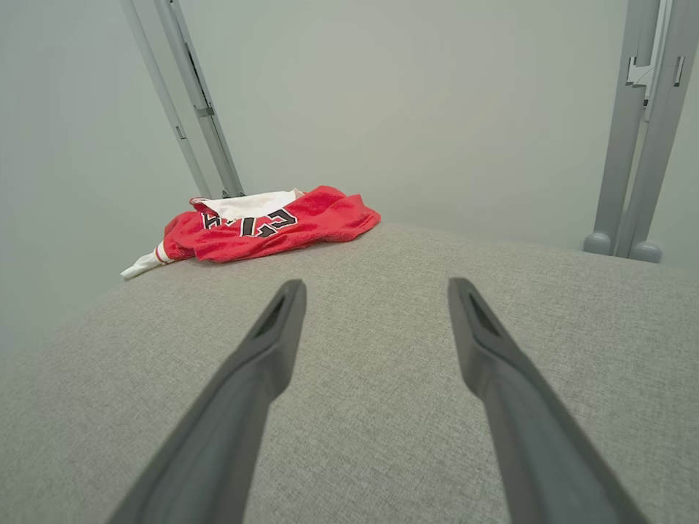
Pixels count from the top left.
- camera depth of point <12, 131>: 73.4 centimeters.
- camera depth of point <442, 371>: 23.3 centimeters.
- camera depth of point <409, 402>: 21.9 centimeters.
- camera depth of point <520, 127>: 57.3 centimeters.
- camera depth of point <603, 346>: 22.6 centimeters.
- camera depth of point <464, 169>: 66.7 centimeters.
